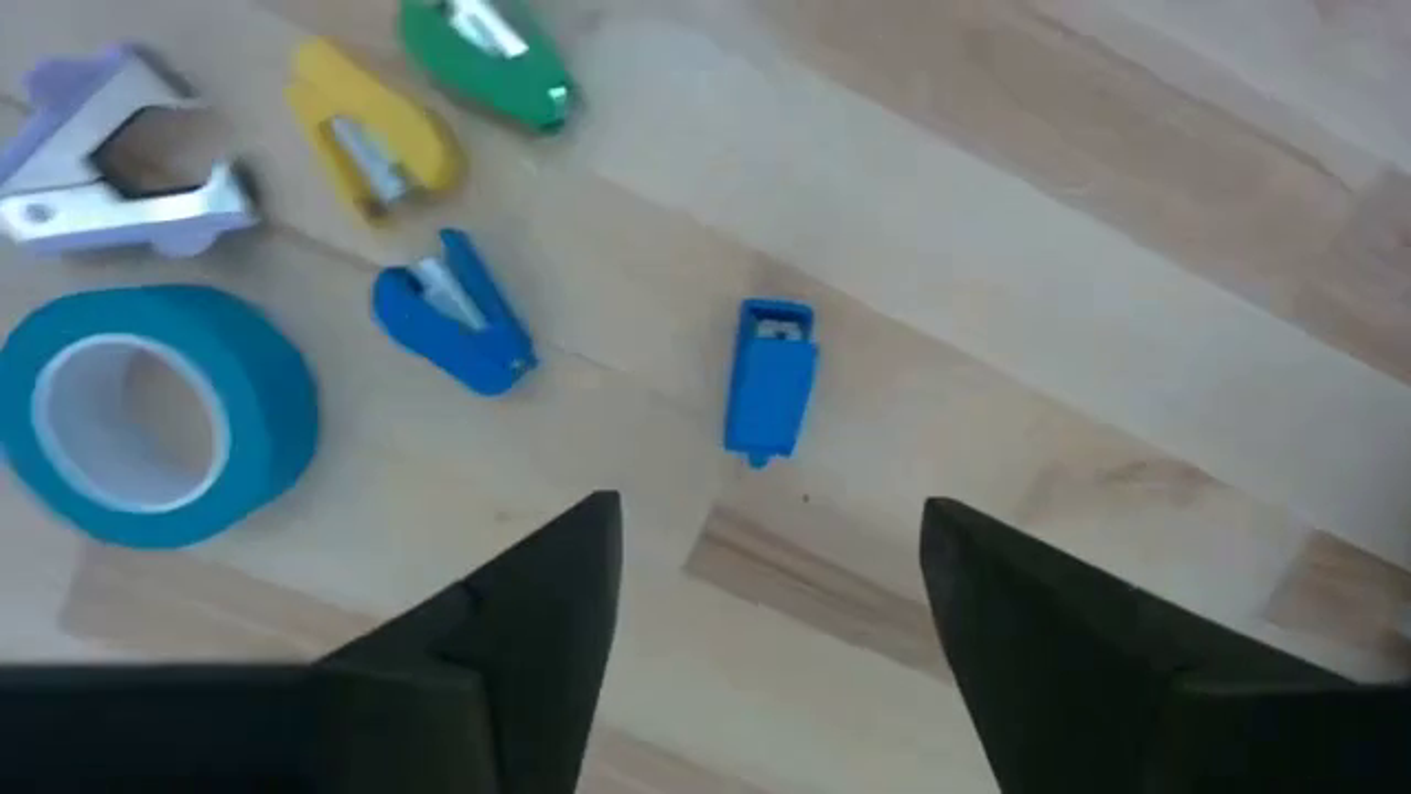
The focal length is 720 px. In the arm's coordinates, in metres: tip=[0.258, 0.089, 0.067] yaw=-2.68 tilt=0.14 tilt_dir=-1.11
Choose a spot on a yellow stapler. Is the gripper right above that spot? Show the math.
Yellow stapler: at (389, 153)
Going straight down, the gripper lands at: (753, 423)
Offset right in the picture ~ -0.082 m
Offset up in the picture ~ 0.061 m
Picture right, in the arm's axes = (cos(yaw), sin(yaw)) = (cos(-2.68), sin(-2.68)) = (-0.895, -0.445)
Picture up, in the arm's axes = (-sin(yaw), cos(yaw)) = (0.445, -0.895)
Move = offset right * picture right + offset up * picture up = -0.082 * (-0.895, -0.445) + 0.061 * (0.445, -0.895) = (0.101, -0.018) m
Target = tip + move = (0.258, 0.089) + (0.101, -0.018) = (0.359, 0.071) m
Distance to move = sqrt(0.101**2 + (-0.018)**2) = 0.103 m
Lined up (within 0.02 m)? 0.103 >= 0.02, so no
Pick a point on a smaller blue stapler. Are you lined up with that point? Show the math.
Smaller blue stapler: at (444, 312)
Going straight down, the gripper lands at: (753, 423)
Offset right in the picture ~ -0.072 m
Offset up in the picture ~ 0.026 m
Picture right, in the arm's axes = (cos(yaw), sin(yaw)) = (cos(-2.68), sin(-2.68)) = (-0.895, -0.445)
Picture up, in the arm's axes = (-sin(yaw), cos(yaw)) = (0.445, -0.895)
Move = offset right * picture right + offset up * picture up = -0.072 * (-0.895, -0.445) + 0.026 * (0.445, -0.895) = (0.076, 0.009) m
Target = tip + move = (0.258, 0.089) + (0.076, 0.009) = (0.334, 0.098) m
Distance to move = sqrt(0.076**2 + 0.009**2) = 0.077 m
Lined up (within 0.02 m)? 0.077 >= 0.02, so no
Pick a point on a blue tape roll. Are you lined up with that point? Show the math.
Blue tape roll: at (144, 503)
Going straight down, the gripper lands at: (753, 423)
Offset right in the picture ~ -0.143 m
Offset up in the picture ~ -0.018 m
Picture right, in the arm's axes = (cos(yaw), sin(yaw)) = (cos(-2.68), sin(-2.68)) = (-0.895, -0.445)
Picture up, in the arm's axes = (-sin(yaw), cos(yaw)) = (0.445, -0.895)
Move = offset right * picture right + offset up * picture up = -0.143 * (-0.895, -0.445) + (-0.018) * (0.445, -0.895) = (0.120, 0.080) m
Target = tip + move = (0.258, 0.089) + (0.120, 0.080) = (0.378, 0.169) m
Distance to move = sqrt(0.120**2 + 0.080**2) = 0.144 m
Lined up (within 0.02 m)? 0.144 >= 0.02, so no
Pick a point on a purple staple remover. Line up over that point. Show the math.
Purple staple remover: at (67, 212)
Going straight down, the gripper lands at: (753, 423)
Offset right in the picture ~ -0.158 m
Offset up in the picture ~ 0.048 m
Picture right, in the arm's axes = (cos(yaw), sin(yaw)) = (cos(-2.68), sin(-2.68)) = (-0.895, -0.445)
Picture up, in the arm's axes = (-sin(yaw), cos(yaw)) = (0.445, -0.895)
Move = offset right * picture right + offset up * picture up = -0.158 * (-0.895, -0.445) + 0.048 * (0.445, -0.895) = (0.163, 0.027) m
Target = tip + move = (0.258, 0.089) + (0.163, 0.027) = (0.421, 0.116) m
Distance to move = sqrt(0.163**2 + 0.027**2) = 0.165 m
Already lined up (within 0.02 m)? 0.165 >= 0.02, so no
